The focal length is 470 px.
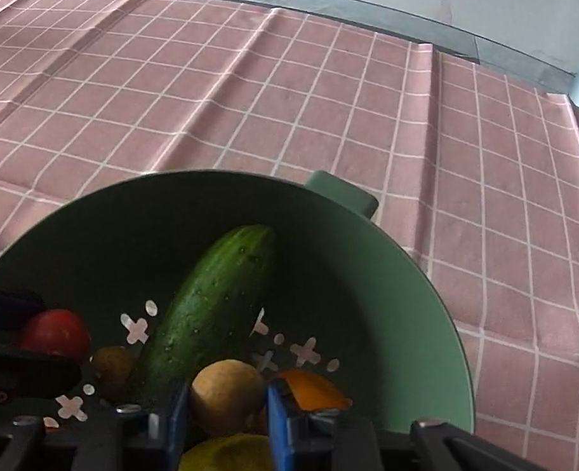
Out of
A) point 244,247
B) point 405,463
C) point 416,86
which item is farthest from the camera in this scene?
point 416,86

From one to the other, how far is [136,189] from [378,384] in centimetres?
13.9

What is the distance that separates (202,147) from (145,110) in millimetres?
66

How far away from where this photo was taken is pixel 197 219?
0.21m

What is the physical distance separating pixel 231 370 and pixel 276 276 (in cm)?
9.1

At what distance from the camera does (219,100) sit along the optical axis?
373mm

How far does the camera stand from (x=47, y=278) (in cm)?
18.7

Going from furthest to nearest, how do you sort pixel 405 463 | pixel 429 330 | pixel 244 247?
pixel 244 247, pixel 429 330, pixel 405 463

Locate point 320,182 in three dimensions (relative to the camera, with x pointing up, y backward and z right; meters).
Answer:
(0.023, -0.208, 0.014)

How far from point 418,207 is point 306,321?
0.13 metres

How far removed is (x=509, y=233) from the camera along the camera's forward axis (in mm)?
320

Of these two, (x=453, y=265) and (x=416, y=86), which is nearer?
(x=453, y=265)

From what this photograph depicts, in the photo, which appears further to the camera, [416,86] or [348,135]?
[416,86]

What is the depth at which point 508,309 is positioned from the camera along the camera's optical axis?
0.908ft

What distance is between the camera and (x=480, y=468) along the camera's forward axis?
7.3 cm

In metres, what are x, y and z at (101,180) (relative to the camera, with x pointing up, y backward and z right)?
(0.039, -0.303, -0.126)

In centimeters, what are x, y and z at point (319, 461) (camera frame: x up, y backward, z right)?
(-4.6, -9.1, 0.7)

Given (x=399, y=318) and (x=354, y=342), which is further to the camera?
(x=354, y=342)

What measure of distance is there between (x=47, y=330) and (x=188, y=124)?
0.23m

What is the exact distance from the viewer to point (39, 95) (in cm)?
36.6

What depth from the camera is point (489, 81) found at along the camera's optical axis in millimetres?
458

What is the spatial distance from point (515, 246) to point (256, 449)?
0.25 meters

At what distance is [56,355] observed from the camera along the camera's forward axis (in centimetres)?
14.3
